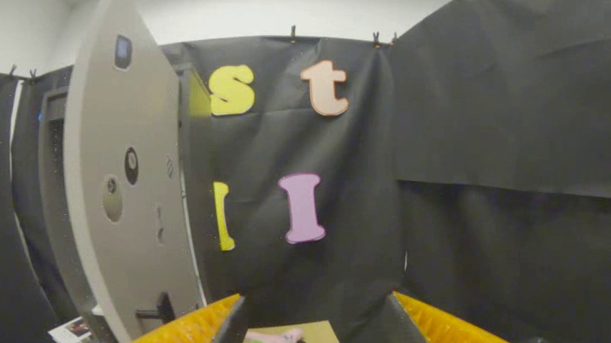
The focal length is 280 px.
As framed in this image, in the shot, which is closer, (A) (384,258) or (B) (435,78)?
(B) (435,78)

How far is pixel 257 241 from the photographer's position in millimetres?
1051

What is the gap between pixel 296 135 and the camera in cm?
106.5

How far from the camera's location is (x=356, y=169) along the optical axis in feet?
3.685

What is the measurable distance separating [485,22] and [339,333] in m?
1.561

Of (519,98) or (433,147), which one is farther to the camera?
(433,147)

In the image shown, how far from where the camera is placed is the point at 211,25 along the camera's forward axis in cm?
109.2

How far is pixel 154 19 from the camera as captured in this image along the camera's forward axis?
1060mm

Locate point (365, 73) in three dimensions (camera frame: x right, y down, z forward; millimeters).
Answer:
(249, -478, 1078)

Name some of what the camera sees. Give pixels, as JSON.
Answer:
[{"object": "dark handle", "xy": [161, 313]}, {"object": "small white card", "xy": [70, 331]}, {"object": "shoe cabinet", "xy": [49, 179]}]

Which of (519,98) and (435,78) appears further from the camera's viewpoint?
(435,78)

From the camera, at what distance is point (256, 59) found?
1037 millimetres

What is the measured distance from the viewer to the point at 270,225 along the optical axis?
106.0 centimetres

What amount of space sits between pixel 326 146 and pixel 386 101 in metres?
0.352

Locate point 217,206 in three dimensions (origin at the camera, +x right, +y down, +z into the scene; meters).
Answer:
(-0.342, 0.150, 1.025)

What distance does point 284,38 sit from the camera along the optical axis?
105.4 centimetres

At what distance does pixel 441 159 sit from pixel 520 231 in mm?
377

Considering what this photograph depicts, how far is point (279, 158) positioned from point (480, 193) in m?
0.735
